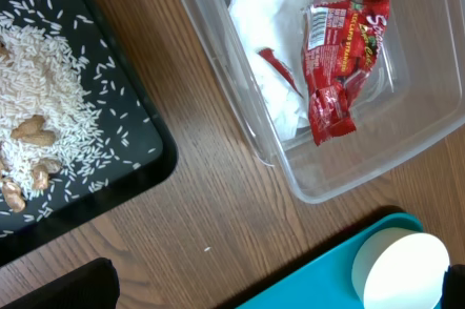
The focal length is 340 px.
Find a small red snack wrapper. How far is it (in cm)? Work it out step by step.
Location: (346, 23)
Opposite edges: (335, 135), (349, 0)
Span in the image = √((349 − 335)² + (135 − 0)²) = 136 px
Physical span ≈ 11.2 cm
Depth = focal length × physical span ÷ span in the image = 340 × 11.2 ÷ 136 = 28.0 cm
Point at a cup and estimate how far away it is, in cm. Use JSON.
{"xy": [400, 266], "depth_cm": 37.9}
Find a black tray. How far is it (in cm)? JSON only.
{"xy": [4, 235], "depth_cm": 27.3}
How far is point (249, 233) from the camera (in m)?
0.354
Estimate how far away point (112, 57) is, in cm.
27.1
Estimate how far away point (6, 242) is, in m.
0.274
